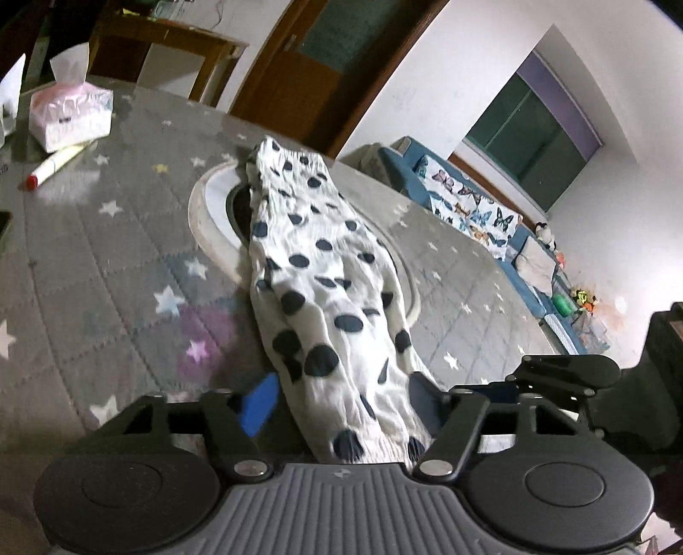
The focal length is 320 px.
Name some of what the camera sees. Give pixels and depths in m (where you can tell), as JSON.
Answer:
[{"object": "marker", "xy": [56, 165]}, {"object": "table", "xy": [107, 265], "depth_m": 0.188}, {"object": "tissue pack", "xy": [71, 113]}, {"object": "sofa", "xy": [491, 222], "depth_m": 2.434}]

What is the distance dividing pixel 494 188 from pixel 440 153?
977 millimetres

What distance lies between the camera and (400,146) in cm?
215.2

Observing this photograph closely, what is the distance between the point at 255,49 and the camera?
60.80 inches

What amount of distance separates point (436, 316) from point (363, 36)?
2.38m

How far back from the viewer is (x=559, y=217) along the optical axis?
3227 millimetres

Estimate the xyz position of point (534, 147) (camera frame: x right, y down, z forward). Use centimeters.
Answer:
(216.4, -175.5, 285.5)

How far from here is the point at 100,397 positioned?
0.435 ft

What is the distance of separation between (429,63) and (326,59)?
74.7 centimetres

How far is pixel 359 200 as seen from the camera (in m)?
0.56

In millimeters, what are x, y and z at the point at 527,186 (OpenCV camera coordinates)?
(2198, -1373, 3193)

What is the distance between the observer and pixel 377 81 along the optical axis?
1806 mm

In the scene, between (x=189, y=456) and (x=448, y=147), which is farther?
(x=448, y=147)

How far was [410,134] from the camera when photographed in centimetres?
213.2

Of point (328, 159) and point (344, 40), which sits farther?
point (344, 40)

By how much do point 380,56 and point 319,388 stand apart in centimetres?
253.2

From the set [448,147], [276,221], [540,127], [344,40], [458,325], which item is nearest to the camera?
[276,221]

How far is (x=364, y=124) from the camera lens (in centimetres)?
205.1
